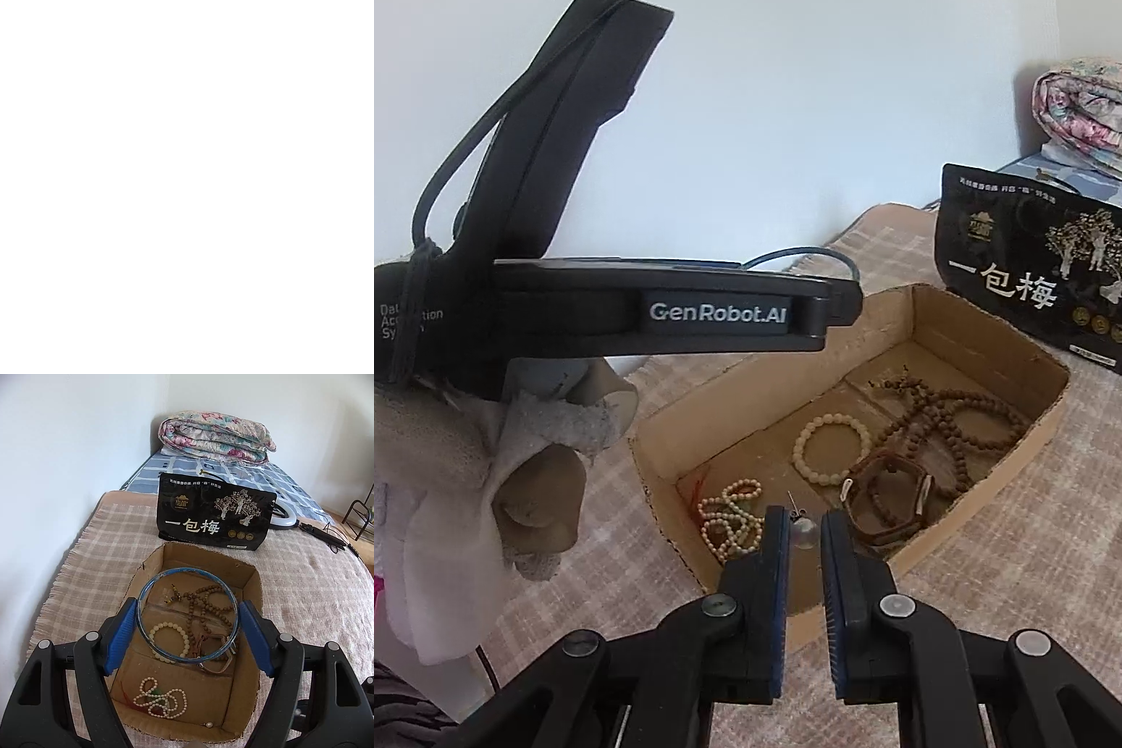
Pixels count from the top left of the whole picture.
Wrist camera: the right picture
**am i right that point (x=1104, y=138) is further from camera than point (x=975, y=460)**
Yes.

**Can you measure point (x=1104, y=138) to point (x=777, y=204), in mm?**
~858 mm.

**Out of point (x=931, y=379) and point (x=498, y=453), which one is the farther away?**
Point (x=931, y=379).

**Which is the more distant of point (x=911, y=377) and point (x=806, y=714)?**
Point (x=911, y=377).

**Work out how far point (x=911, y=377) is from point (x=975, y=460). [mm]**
~96 mm.

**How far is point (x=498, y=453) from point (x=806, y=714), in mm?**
~197 mm.

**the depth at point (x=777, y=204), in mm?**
~515 mm.

